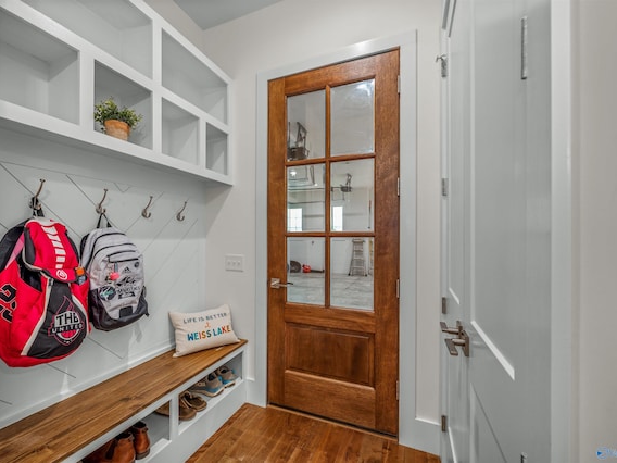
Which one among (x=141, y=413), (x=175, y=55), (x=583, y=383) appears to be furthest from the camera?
(x=175, y=55)

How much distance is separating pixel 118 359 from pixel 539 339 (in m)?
1.81

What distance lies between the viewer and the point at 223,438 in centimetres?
162

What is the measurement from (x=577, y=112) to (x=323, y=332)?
1.64m

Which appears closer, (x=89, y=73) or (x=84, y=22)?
(x=89, y=73)

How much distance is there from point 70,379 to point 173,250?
2.76 feet

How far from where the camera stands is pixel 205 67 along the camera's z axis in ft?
6.08

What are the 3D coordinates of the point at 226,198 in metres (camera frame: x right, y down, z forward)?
(-0.61, -0.24, 2.09)

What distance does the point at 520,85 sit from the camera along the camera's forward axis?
0.57 metres

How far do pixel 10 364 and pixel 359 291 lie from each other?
1583 millimetres

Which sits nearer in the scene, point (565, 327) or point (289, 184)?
point (565, 327)

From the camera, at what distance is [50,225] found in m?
1.13

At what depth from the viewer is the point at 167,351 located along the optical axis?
1778mm

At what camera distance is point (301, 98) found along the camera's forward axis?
191cm

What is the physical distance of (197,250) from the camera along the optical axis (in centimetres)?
208

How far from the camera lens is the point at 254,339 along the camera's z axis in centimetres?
199

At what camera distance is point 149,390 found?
1336mm

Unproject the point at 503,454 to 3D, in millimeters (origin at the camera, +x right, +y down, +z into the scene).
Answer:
(417, 481, 644)

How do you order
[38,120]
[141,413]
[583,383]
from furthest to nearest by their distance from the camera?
[141,413]
[38,120]
[583,383]

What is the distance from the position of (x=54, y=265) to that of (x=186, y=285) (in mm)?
917

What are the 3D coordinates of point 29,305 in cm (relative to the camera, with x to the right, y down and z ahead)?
(-103, 27, 101)

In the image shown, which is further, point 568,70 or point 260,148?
point 260,148

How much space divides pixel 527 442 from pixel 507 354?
0.15m
